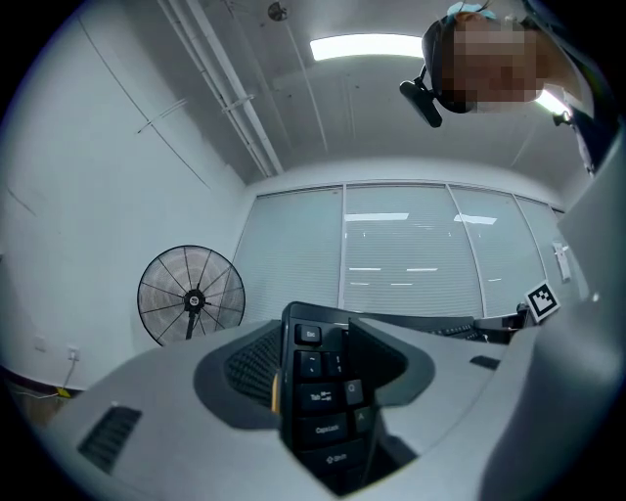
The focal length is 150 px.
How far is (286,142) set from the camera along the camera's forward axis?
1.445 meters

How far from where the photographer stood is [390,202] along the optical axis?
3.167 ft

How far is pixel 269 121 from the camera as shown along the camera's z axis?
49.24 inches

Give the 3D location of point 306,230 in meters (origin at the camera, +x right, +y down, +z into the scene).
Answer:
(-0.053, -0.148, 1.049)

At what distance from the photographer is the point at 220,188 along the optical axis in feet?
3.679

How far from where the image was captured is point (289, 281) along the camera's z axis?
964 mm

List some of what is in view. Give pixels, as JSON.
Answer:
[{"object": "standing fan", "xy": [191, 298]}]

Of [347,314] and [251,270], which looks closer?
[347,314]

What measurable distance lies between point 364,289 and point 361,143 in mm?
1356

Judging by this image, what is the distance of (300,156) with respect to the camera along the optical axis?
133.9cm

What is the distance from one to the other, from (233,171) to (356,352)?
165.5 cm

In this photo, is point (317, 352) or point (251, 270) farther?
point (251, 270)

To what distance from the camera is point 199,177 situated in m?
0.913

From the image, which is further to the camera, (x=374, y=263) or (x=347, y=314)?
(x=374, y=263)

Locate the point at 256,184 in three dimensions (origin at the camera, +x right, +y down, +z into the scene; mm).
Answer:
(-575, -670, 1355)

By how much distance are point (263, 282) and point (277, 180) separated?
0.934 m

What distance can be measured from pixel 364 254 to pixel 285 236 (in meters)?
0.574

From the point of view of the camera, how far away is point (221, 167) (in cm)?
111.1
